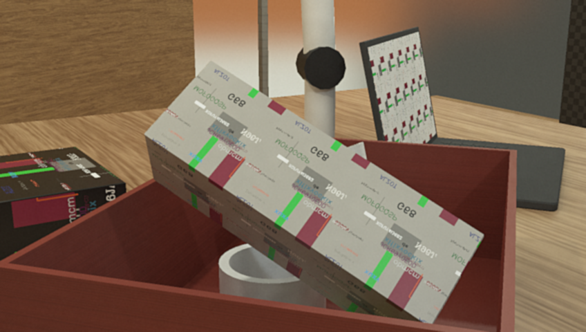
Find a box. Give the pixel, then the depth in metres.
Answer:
(308,200), 0.425 metres

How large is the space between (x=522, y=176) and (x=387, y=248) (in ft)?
2.112

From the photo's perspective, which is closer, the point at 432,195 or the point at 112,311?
the point at 112,311

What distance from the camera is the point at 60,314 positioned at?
0.408 metres

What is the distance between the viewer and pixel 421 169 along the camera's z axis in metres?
0.724

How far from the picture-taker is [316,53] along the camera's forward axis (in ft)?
3.227

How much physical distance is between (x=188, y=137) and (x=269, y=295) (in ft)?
0.586

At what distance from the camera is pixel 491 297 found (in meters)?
0.637

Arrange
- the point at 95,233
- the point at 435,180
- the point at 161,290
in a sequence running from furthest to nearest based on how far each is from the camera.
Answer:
the point at 435,180 > the point at 95,233 > the point at 161,290

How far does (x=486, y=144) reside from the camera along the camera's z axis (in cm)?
118.1

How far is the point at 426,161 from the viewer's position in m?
0.720

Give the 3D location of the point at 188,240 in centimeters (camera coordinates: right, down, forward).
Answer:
(-10.0, 7.1, 66.3)

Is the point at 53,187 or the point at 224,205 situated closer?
the point at 224,205

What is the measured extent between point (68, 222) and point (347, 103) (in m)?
0.995

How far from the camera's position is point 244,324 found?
37.1 centimetres

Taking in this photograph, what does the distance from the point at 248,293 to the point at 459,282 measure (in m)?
0.225

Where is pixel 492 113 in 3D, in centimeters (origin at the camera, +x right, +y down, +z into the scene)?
(44.2, -11.7, 153.1)

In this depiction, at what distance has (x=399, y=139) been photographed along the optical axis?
1.016 metres
